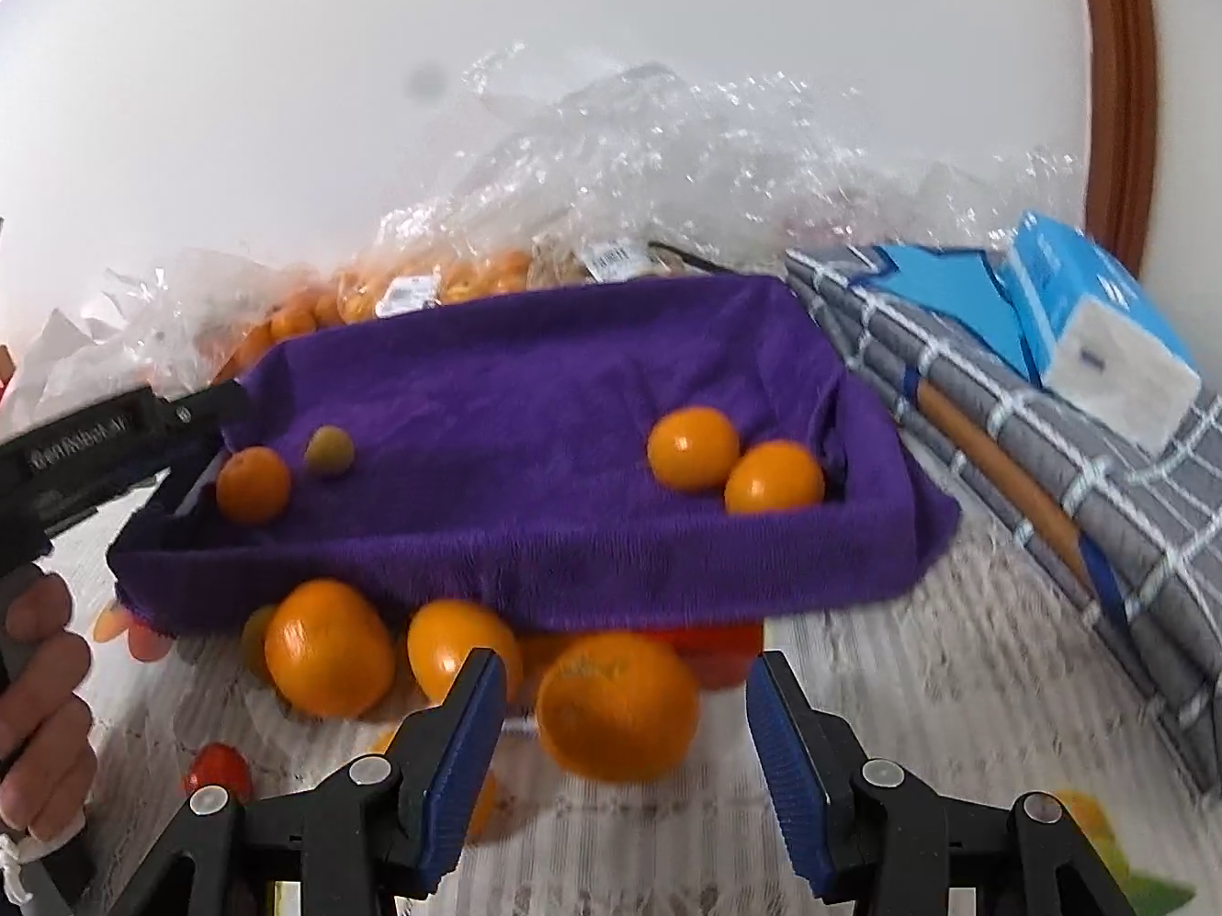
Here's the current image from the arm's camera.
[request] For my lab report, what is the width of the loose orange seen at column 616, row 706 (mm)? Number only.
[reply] 42
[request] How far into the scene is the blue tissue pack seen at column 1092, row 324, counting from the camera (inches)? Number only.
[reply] 7.1
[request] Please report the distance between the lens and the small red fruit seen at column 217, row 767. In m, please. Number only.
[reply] 0.129
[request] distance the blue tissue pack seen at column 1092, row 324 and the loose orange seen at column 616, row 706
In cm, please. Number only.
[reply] 25.5
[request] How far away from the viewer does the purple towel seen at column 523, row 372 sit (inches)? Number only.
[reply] 12.1
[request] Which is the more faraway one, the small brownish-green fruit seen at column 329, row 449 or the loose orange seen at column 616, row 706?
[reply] small brownish-green fruit
